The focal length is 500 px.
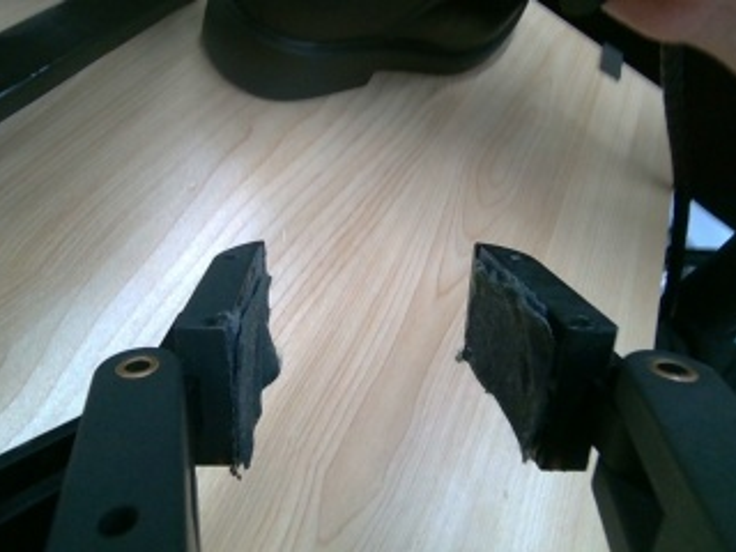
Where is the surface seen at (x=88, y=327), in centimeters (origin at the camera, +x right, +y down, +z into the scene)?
(-10.5, 2.0, 17.8)

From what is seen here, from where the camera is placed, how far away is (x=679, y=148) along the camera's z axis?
1.295ft

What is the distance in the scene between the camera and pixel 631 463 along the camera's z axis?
7.3 centimetres

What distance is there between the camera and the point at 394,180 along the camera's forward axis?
0.283 m

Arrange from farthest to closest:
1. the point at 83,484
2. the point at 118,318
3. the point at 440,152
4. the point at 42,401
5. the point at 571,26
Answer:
1. the point at 571,26
2. the point at 440,152
3. the point at 118,318
4. the point at 42,401
5. the point at 83,484

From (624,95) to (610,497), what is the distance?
0.456 m

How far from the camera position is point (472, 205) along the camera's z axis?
0.986ft

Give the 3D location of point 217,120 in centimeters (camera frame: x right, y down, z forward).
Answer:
(-7.8, -8.0, 25.1)

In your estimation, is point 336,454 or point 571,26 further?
point 571,26

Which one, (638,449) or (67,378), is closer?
(638,449)

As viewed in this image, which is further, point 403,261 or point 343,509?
point 403,261

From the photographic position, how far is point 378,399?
216 mm

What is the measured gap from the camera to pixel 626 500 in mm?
72

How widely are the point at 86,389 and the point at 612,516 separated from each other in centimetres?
16.5

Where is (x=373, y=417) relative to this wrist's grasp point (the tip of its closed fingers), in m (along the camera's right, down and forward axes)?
(0.003, 0.057, 0.099)

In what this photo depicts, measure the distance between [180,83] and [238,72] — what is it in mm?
31

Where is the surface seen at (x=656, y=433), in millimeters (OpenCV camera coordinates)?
(34, 19, 63)

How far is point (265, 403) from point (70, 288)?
0.088 metres

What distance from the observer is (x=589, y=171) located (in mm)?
369

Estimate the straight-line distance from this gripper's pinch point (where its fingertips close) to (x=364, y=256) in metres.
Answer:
0.138

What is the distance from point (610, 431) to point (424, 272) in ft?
0.606

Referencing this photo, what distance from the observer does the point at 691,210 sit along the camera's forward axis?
40.3 centimetres

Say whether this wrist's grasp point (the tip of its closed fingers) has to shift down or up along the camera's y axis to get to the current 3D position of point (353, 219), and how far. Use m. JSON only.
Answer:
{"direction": "up", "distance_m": 0.031}

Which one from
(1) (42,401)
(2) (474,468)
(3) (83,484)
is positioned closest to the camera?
(3) (83,484)

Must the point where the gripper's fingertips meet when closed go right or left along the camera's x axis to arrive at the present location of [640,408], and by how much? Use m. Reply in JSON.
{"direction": "right", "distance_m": 0.036}

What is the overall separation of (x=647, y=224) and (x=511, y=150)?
11.1 centimetres

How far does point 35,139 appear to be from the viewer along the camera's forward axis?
20.4 centimetres
